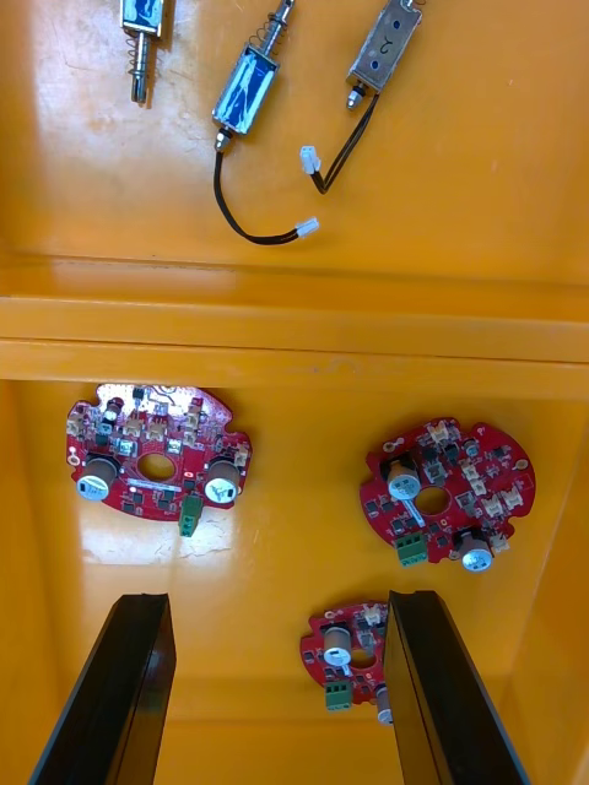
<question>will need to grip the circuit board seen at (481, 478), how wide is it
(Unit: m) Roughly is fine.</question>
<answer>around 0.09 m</answer>
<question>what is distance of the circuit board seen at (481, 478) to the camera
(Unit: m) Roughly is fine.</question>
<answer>around 0.25 m</answer>
